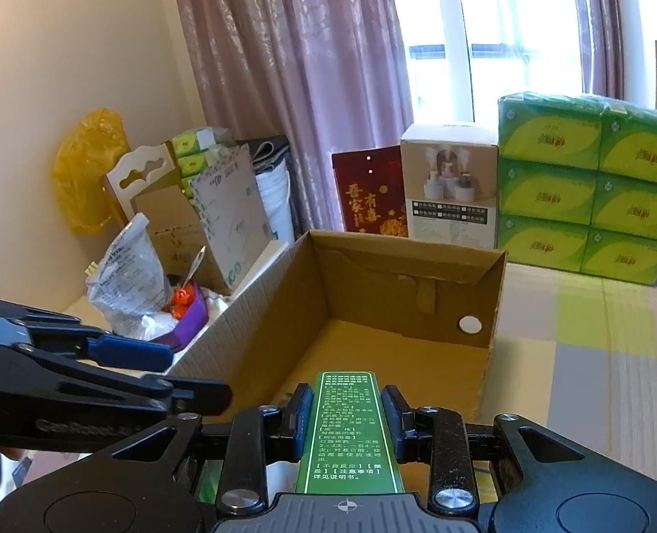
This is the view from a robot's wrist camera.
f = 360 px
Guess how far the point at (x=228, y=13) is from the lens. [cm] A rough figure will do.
132 cm
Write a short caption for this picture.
A robot gripper holds a small green box with white printed text in front of an open cardboard box.
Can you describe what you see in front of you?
Your black gripper is holding a green box covered in white Chinese text, with an open, empty-looking cardboard box just beyond it. Stacked green packages, a white box with a product picture and a red item with gold writing stand behind it, near a window with pinkish-purple curtains. On the left there is a clutter of bags and boxes, including a yellow plastic bag and a purple container.
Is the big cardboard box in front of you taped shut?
No, it's open at the top.
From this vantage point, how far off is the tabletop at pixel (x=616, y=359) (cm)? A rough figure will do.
31 cm
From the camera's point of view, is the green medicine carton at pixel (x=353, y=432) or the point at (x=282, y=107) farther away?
the point at (x=282, y=107)
